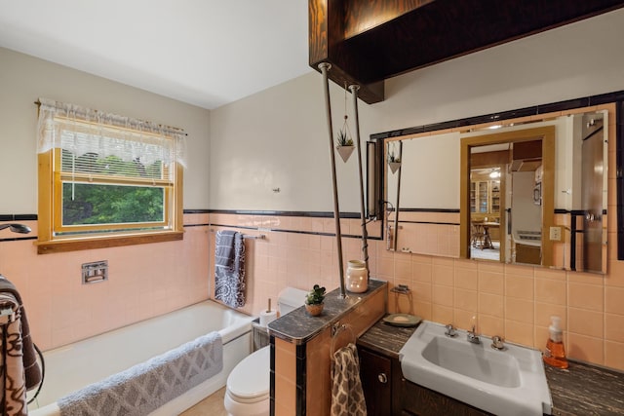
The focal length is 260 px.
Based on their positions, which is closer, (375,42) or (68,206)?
(375,42)

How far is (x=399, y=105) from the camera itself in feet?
5.42

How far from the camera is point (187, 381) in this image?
1792 mm

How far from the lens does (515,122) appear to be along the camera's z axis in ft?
4.29

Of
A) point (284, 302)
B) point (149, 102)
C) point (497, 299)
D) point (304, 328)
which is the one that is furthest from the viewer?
point (149, 102)

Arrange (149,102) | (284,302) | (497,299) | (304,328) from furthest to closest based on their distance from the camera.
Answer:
(149,102)
(284,302)
(497,299)
(304,328)

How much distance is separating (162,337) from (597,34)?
3459mm

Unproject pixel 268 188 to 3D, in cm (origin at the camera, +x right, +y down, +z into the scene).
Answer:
(-39, -17, 236)

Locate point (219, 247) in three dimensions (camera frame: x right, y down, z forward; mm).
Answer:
(-921, 400, 2646)

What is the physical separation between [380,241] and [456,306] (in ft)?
1.80

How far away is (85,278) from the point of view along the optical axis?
6.93 ft

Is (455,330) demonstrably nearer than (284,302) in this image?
Yes

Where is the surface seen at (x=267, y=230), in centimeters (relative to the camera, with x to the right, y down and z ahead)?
(-40, 20, 237)

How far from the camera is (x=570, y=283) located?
1.20m

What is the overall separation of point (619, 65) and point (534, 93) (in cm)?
27

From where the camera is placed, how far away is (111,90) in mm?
2232

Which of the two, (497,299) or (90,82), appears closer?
(497,299)

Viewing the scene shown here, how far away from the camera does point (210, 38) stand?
5.50ft

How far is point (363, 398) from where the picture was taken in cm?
120

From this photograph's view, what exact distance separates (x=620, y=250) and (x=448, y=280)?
0.69 m

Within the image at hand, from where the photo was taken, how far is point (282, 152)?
7.38ft

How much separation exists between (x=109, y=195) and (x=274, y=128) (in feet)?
5.20

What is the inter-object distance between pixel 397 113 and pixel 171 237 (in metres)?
2.34
